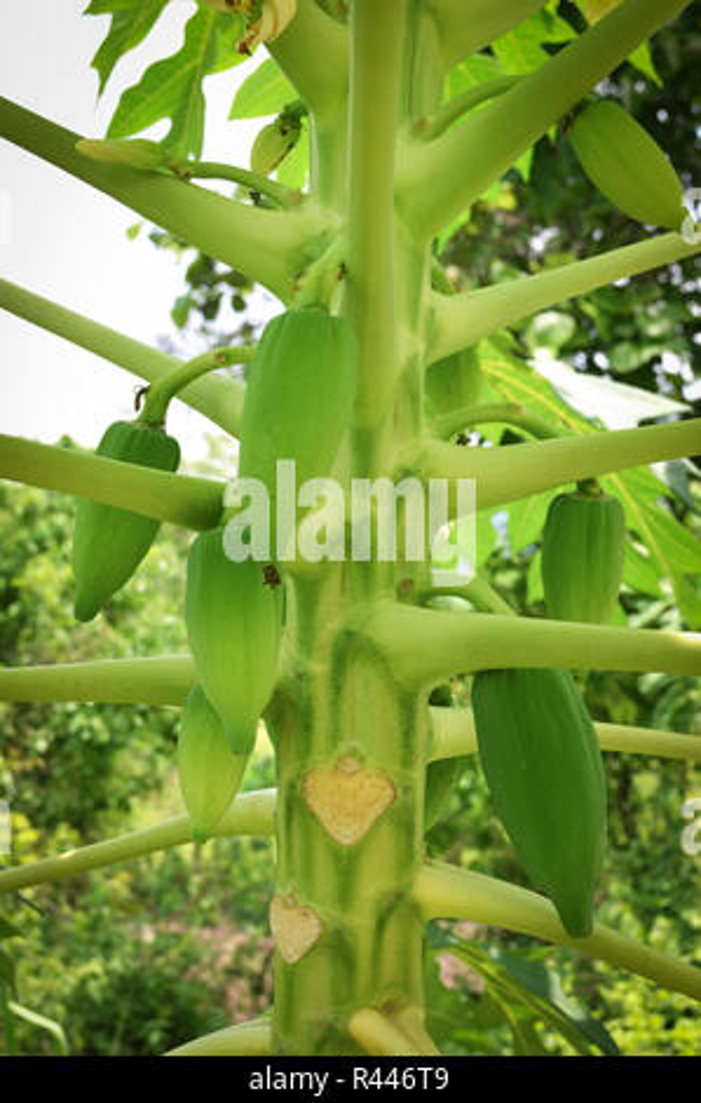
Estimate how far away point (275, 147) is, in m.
0.89
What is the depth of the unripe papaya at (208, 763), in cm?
65.9
